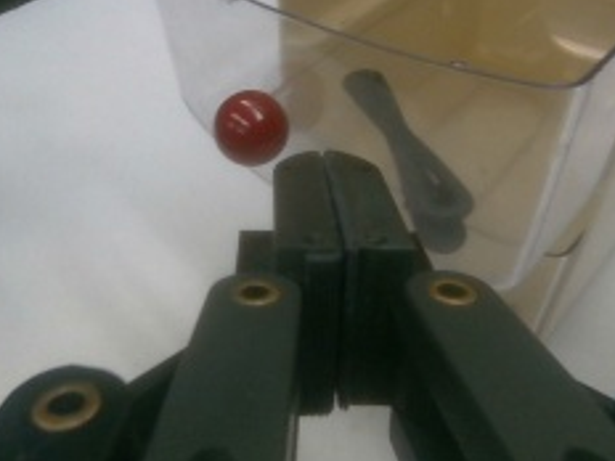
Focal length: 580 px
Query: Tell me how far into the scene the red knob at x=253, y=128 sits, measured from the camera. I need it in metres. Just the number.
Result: 0.125
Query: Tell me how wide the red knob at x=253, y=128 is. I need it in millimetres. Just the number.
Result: 16
